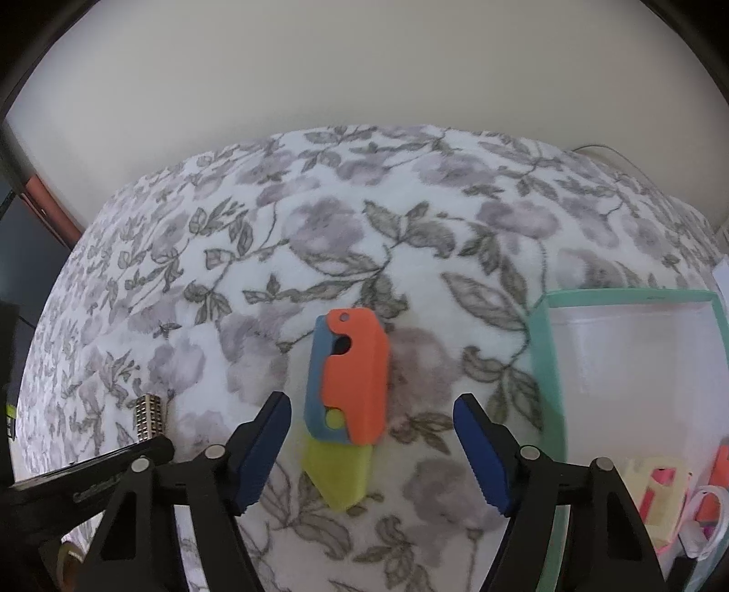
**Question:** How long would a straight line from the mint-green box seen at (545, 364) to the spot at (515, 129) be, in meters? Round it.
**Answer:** 0.31 m.

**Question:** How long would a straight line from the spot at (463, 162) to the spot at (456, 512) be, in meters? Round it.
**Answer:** 0.28 m.

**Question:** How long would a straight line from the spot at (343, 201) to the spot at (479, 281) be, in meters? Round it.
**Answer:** 0.13 m.

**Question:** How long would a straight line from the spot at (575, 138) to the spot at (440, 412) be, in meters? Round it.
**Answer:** 0.38 m.

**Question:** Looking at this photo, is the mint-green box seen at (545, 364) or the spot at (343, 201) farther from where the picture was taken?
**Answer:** The spot at (343, 201).

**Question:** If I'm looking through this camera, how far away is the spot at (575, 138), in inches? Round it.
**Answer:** 9 in.

